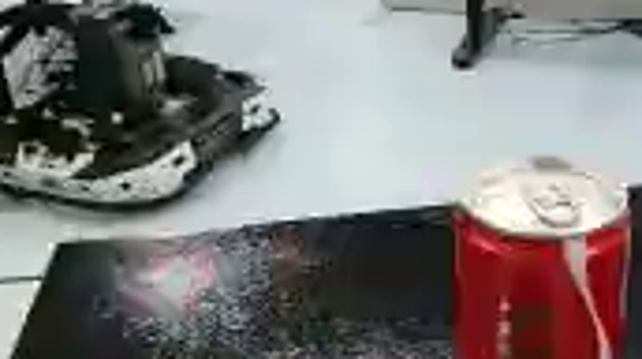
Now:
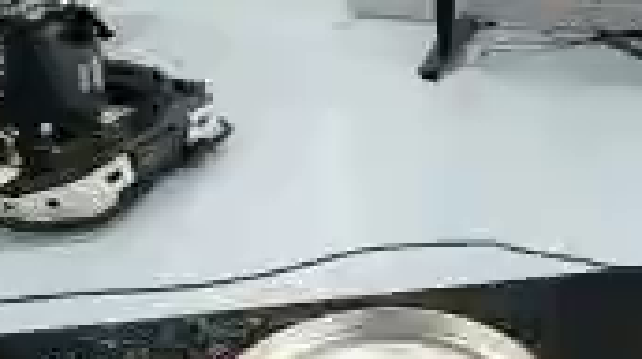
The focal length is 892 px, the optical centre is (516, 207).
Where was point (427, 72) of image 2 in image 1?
[459, 62]
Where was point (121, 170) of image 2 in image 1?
[184, 155]
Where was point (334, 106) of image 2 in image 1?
[372, 95]
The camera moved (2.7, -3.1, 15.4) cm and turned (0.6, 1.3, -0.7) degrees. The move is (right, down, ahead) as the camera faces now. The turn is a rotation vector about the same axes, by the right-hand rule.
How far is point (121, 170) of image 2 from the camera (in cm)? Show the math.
Same point in image 1: (184, 155)
Lens distortion: small
Without the rotation = (184, 155) rotated by (-0.6, -1.3, 0.7) degrees = (162, 160)
Parallax in x = 162 - 121 = 41 px
Pixels from centre = 162 - 516 = -354 px
Depth = (focal length * move right - pixels from centre * move ahead) / parallax = (892 * 2.7 - (-354) * 15.4) / 41 = (2408.4 - (-5451.6)) / 41 = 7860 / 41 = 191.7 cm
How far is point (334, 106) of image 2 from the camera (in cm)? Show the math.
Same point in image 1: (372, 95)
Lens distortion: small
Without the rotation = (372, 95) rotated by (-0.6, -1.3, 0.7) degrees = (353, 102)
Parallax in x = 353 - 334 = 19 px
Pixels from centre = 353 - 516 = -163 px
Depth = (focal length * move right - pixels from centre * move ahead) / parallax = (892 * 2.7 - (-163) * 15.4) / 19 = (2408.4 - (-2510.2)) / 19 = 4918.6 / 19 = 258.9 cm
